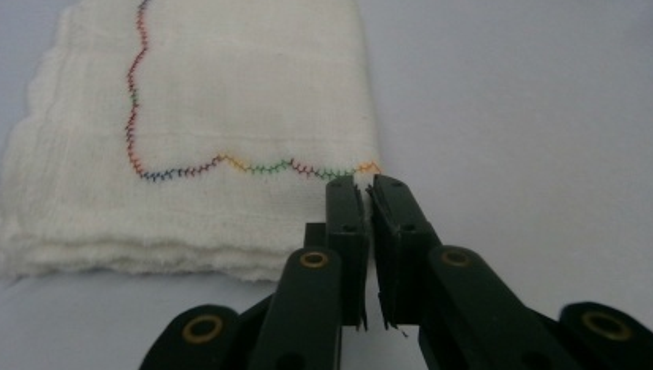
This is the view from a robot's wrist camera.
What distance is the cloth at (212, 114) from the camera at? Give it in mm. Approximately 116mm
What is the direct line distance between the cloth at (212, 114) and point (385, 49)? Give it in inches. Approximately 4in
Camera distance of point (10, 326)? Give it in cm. Approximately 11cm
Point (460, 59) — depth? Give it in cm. Approximately 18cm
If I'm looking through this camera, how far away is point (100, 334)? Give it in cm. Approximately 11cm
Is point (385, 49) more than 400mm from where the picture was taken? No
